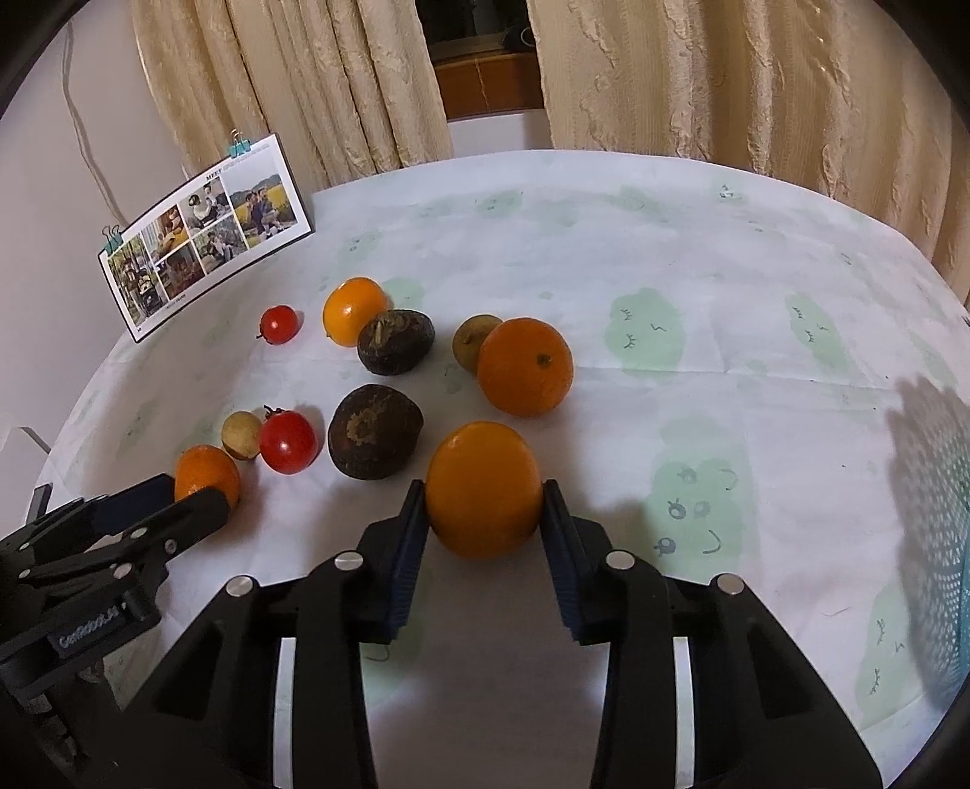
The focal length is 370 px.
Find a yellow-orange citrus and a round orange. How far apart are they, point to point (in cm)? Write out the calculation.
Yellow-orange citrus: at (482, 489), depth ≈ 10.3 cm
Round orange: at (525, 366), depth ≈ 13.9 cm
Offset in the image plane ≈ 4.1 cm
Depth offset = 13.9 − 10.3 = 3.6 cm
Total distance = √(offset in the image plane² + depth offset²) = √(4.1² + 3.6²) = 5.5 cm
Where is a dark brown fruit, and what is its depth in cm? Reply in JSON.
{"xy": [375, 431], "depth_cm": 14.2}
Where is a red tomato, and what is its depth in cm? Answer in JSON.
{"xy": [288, 442], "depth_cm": 14.9}
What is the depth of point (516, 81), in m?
0.471
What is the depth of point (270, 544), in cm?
13.7
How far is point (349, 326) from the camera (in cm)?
19.9
